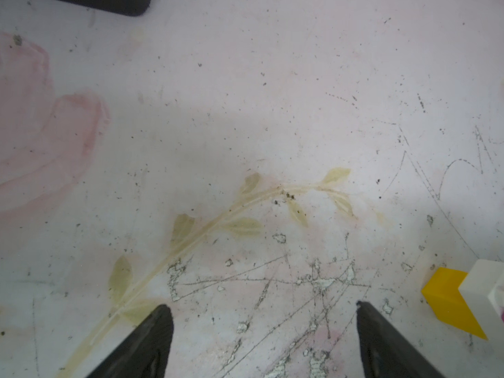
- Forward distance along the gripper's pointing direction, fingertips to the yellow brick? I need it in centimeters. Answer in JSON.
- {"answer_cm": 7.1}
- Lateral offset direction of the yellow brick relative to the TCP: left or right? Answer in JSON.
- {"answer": "right"}
